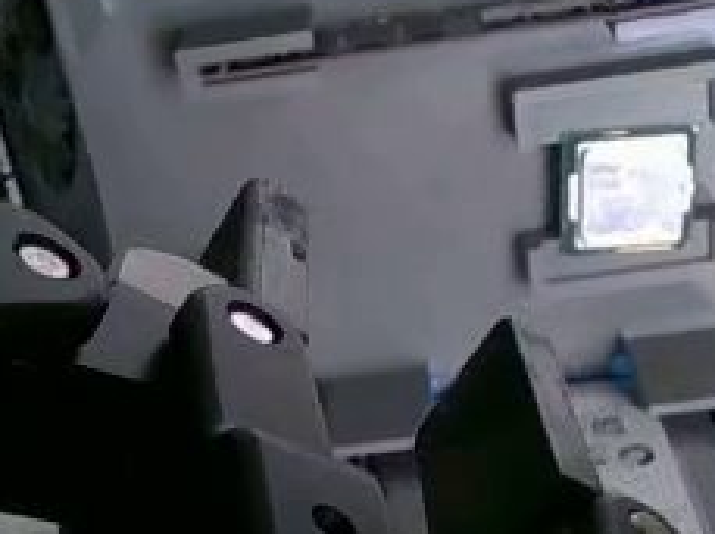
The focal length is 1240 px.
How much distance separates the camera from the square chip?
34.0cm.
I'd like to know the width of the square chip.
3.6cm.
